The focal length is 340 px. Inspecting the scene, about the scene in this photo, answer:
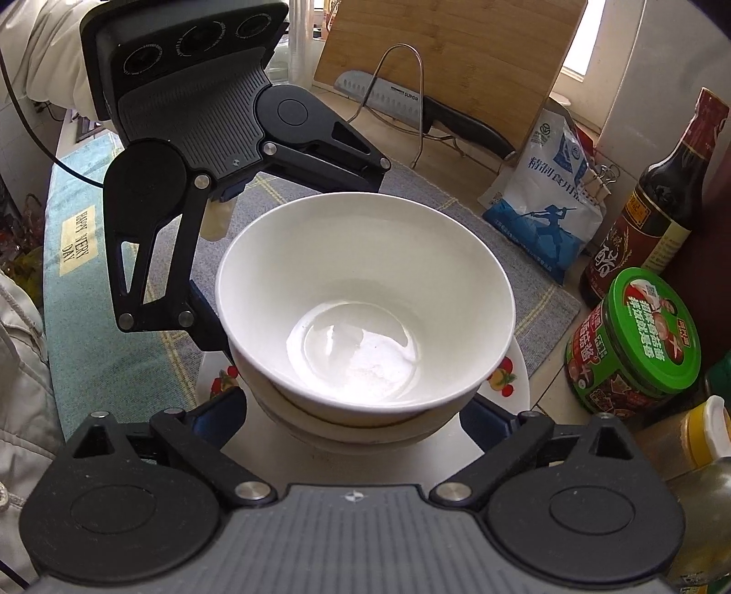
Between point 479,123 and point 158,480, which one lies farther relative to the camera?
point 479,123

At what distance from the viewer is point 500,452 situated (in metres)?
0.072

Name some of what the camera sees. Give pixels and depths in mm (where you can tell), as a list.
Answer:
- fruit-patterned plate (519, 382)
- grey checked mat (539, 293): 285 mm

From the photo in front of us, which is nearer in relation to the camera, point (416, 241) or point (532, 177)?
point (416, 241)

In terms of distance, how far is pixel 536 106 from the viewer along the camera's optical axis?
28.0cm

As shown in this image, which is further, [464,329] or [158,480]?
[464,329]

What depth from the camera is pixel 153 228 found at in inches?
5.14

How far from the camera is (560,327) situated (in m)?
0.262

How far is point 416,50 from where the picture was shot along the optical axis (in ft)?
1.115

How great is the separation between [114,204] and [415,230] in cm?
14.0

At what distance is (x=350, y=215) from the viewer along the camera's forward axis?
0.493 feet

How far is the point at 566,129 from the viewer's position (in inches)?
10.27

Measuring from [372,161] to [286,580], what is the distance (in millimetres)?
198

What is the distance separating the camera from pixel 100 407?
0.193 metres

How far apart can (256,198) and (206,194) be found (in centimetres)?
21.3

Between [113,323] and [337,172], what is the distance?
221 mm

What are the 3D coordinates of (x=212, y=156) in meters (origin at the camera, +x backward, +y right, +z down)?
(-0.143, -0.069, -0.077)

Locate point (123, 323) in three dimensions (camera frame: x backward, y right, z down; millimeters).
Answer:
(-129, -105, 4)
